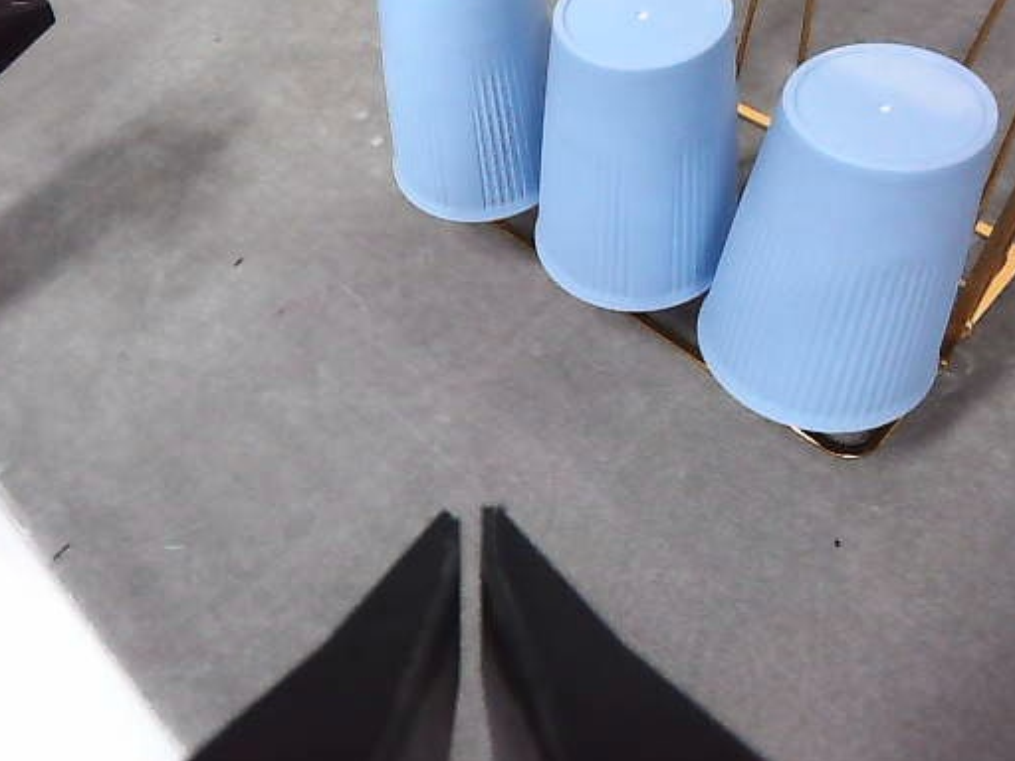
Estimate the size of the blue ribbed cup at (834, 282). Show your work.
Physical size ≈ 11.4 cm
Endpoints: (796, 424), (898, 45)
Apparent size = √((898 − 796)² + (424 − 45)²) = 392 px
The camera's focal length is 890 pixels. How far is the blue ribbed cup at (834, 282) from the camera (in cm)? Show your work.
Distance = focal length × physical size / apparent size = 890 × 11.4 / 392 = 25.9 cm
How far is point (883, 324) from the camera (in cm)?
24.9
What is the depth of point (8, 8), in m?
0.388
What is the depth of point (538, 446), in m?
0.368
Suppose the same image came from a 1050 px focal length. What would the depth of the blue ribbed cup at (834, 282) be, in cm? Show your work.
Distance = focal length × physical size / apparent size = 1050 × 11.4 / 392 = 30.5 cm
